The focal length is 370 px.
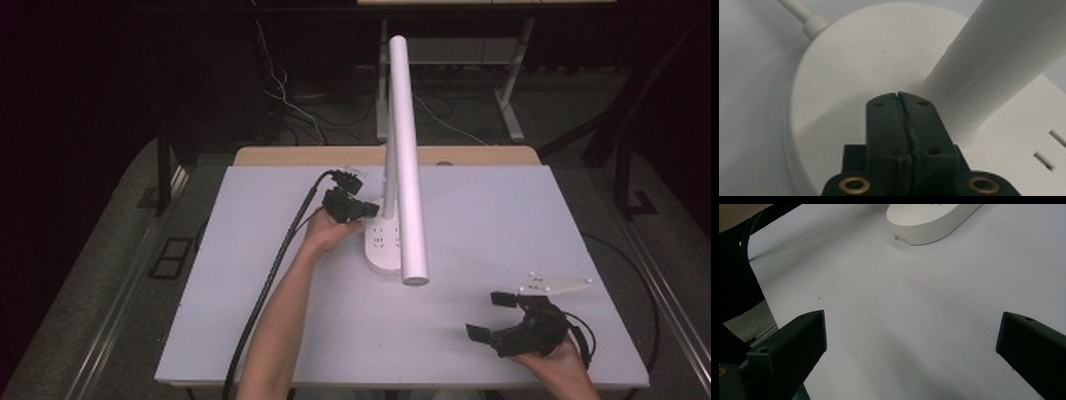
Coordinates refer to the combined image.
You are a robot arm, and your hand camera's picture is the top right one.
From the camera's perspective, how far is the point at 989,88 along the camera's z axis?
94 millimetres

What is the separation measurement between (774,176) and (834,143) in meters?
0.036

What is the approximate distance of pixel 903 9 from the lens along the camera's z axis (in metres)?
0.148

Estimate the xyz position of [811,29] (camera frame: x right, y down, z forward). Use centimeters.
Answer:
(-3.3, -2.7, 14.9)

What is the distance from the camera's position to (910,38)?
142 mm

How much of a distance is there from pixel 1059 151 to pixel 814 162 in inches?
3.43

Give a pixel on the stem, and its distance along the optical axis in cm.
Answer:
(1047, 6), 7.3 cm

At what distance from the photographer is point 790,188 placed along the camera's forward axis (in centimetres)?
13.4

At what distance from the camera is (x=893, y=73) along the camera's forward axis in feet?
0.434

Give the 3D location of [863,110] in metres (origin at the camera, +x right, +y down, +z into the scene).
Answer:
(-0.010, 0.004, 0.123)

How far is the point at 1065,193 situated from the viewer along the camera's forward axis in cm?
13.0

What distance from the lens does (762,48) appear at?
0.514 feet

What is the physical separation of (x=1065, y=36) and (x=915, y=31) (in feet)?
0.236

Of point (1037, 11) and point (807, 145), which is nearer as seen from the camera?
point (1037, 11)

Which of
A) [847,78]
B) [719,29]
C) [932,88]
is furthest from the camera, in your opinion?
[719,29]

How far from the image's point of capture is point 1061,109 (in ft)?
0.483

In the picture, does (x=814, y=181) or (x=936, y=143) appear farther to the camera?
(x=814, y=181)

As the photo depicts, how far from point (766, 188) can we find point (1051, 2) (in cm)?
10.8
